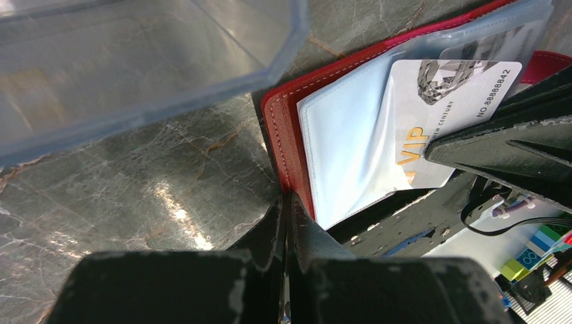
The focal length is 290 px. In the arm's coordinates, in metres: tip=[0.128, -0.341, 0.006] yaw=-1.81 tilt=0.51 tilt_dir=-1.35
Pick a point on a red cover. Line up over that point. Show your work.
Red cover: pixel (549, 62)
Where the gripper would land: (285, 197)
Gap right in the image ~ 0.156 m
Gap up in the image ~ 0.052 m
Image right, in the arm's axes = (cos(yaw), sin(yaw)) = (cos(-1.81), sin(-1.81)) = (-0.237, -0.972)
Image up, in the arm's axes = (-sin(yaw), cos(yaw)) = (0.972, -0.237)
Move = gap right * image right + gap up * image up = 0.156 * (-0.237, -0.972) + 0.052 * (0.972, -0.237) = (0.014, -0.164) m
Goal = tip + move = (0.128, -0.341) + (0.014, -0.164) = (0.142, -0.505) m
Length of the move = sqrt(0.014**2 + (-0.164)**2) = 0.165 m
Lined up before moving (within 0.02 m)? 0.165 >= 0.02, so no
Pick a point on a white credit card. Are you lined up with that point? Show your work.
White credit card: pixel (449, 91)
Where the gripper would land: (285, 197)
Gap right in the image ~ 0.072 m
Gap up in the image ~ 0.052 m
Image right, in the arm's axes = (cos(yaw), sin(yaw)) = (cos(-1.81), sin(-1.81)) = (-0.237, -0.972)
Image up, in the arm's axes = (-sin(yaw), cos(yaw)) = (0.972, -0.237)
Move = gap right * image right + gap up * image up = 0.072 * (-0.237, -0.972) + 0.052 * (0.972, -0.237) = (0.033, -0.082) m
Goal = tip + move = (0.128, -0.341) + (0.033, -0.082) = (0.161, -0.423) m
Length of the move = sqrt(0.033**2 + (-0.082)**2) = 0.088 m
Lined up (within 0.02 m)? 0.088 >= 0.02, so no
